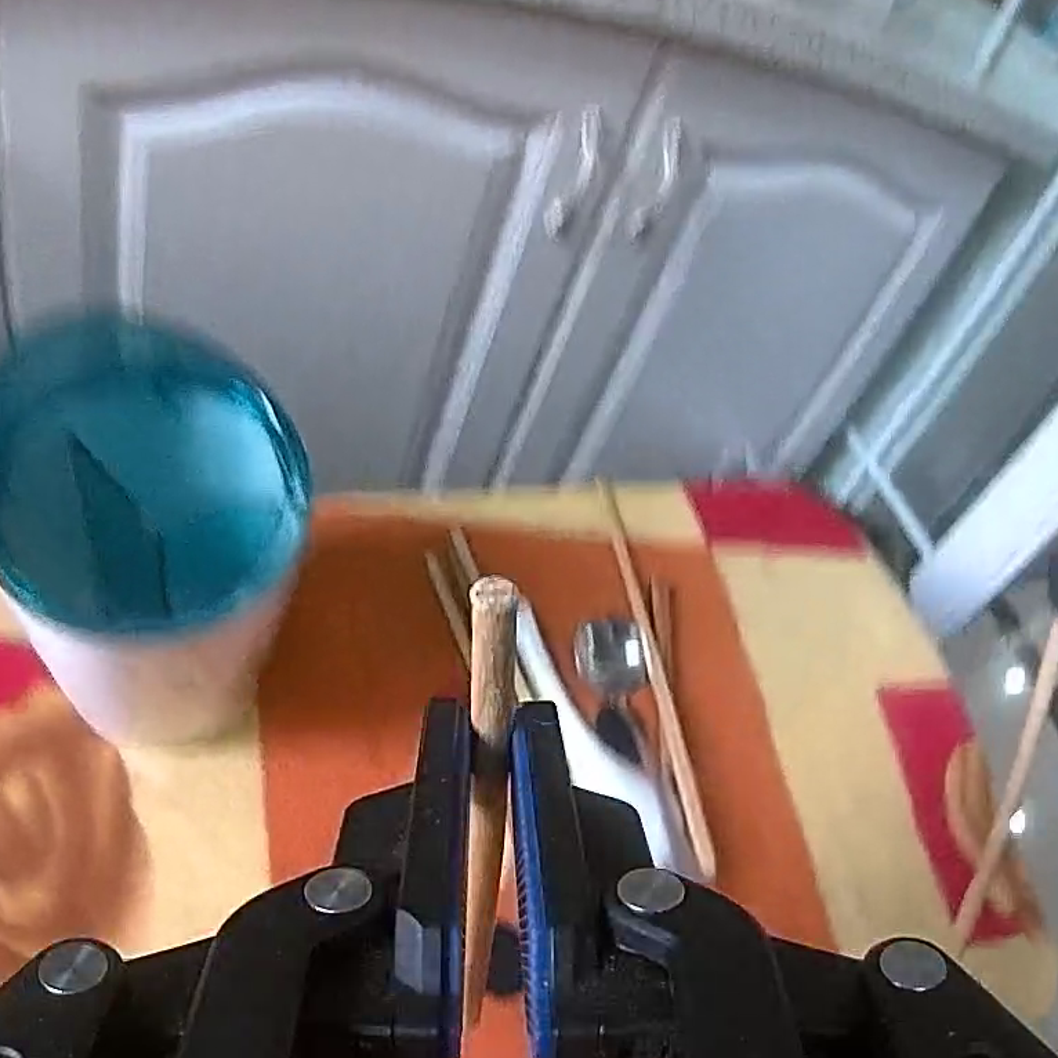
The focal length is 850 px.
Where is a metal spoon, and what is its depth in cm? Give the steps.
Position in the image: (605, 648)
Opposite edges: (610, 616), (610, 747)
Size in the image = 747 − 616 = 131 px
Actual size ≈ 6.5 cm
Distance = focal length × actual size / size in the image = 850 × 6.5 / 131 = 42.2 cm
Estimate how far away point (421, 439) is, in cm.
78.8
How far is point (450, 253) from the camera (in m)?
0.62
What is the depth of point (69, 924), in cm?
27.4
